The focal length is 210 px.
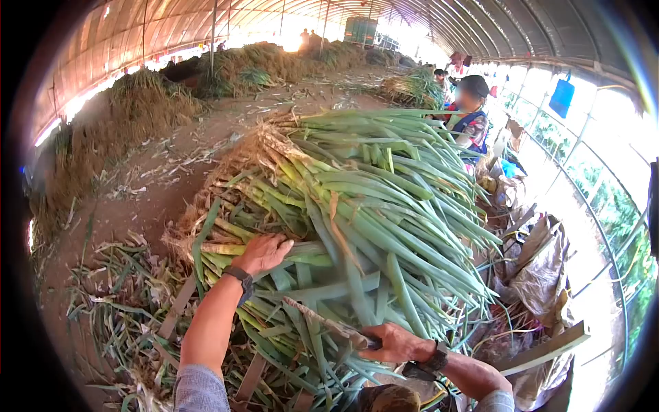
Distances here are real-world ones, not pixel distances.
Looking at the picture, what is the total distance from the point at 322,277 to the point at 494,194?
175.8 cm

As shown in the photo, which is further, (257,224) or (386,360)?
(257,224)

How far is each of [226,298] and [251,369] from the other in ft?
1.025

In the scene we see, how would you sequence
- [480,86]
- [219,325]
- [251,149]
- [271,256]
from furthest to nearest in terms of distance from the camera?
[480,86], [251,149], [271,256], [219,325]

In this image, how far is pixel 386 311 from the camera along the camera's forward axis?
0.494 m

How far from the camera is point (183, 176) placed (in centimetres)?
129.7

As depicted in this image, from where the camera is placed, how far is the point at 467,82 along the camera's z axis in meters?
0.965

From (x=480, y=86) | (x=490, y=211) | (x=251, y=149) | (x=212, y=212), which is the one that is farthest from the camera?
(x=490, y=211)

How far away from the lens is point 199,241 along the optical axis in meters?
0.532

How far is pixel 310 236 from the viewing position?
1.941 ft

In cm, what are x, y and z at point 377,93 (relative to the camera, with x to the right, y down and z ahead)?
(69.0, -238.5, 381.8)

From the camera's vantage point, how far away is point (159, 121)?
165.6cm

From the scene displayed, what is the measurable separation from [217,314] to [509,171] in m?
2.326

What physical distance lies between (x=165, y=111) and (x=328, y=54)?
18.413 feet

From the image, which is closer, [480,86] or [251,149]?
[251,149]

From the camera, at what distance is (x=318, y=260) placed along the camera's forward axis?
490 millimetres

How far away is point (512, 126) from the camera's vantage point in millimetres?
2166

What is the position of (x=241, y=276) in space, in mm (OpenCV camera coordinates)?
(-199, 130, 360)

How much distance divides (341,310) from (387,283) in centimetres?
13.1

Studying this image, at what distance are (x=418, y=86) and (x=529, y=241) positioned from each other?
3276mm

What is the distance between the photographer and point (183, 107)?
180.5 centimetres

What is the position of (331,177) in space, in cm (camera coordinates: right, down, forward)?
(-3.4, -8.3, 53.9)
